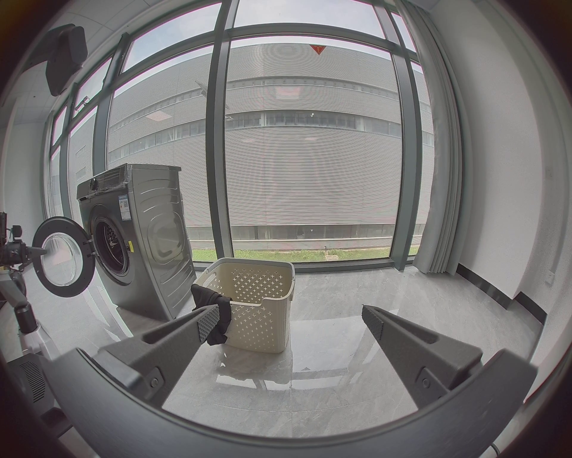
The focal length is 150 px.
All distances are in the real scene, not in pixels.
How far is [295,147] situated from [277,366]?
125.8 centimetres

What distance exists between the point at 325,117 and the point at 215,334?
139.5cm

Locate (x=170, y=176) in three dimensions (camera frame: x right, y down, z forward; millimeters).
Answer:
(-650, -295, 723)

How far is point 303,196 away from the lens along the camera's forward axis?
112.1 centimetres

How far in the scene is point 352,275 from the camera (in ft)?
3.787

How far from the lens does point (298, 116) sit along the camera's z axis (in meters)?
0.939

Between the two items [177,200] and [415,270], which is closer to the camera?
[177,200]

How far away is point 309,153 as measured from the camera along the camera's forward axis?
1027 mm

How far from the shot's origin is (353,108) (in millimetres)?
916

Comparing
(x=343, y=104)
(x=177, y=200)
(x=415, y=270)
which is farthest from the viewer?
(x=415, y=270)

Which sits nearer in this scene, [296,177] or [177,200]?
[177,200]

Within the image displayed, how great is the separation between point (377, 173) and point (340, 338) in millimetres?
1155

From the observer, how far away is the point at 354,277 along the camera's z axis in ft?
3.709

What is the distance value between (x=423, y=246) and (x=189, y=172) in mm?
1976

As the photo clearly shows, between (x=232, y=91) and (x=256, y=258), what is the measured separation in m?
1.321

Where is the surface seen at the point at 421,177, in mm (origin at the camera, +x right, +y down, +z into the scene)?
(1044, -393, 921)

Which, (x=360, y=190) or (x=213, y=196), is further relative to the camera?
(x=360, y=190)

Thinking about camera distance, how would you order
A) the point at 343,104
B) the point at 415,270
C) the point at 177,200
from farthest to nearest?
the point at 415,270, the point at 343,104, the point at 177,200

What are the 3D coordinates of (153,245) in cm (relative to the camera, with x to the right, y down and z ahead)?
(-64.1, 8.1, 60.7)

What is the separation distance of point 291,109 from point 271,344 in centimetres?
136.7

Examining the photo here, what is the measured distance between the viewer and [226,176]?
1.064m

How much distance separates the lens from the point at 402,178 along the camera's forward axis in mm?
1064

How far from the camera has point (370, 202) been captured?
1142mm
